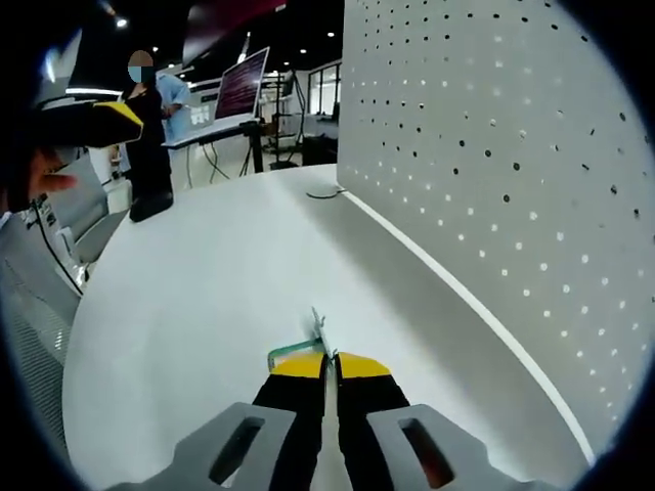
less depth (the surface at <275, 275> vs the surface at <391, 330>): the surface at <391, 330>
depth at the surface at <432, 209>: 19.0 centimeters
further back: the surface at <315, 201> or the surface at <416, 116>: the surface at <315, 201>
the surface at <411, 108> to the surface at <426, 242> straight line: 14.0 centimeters
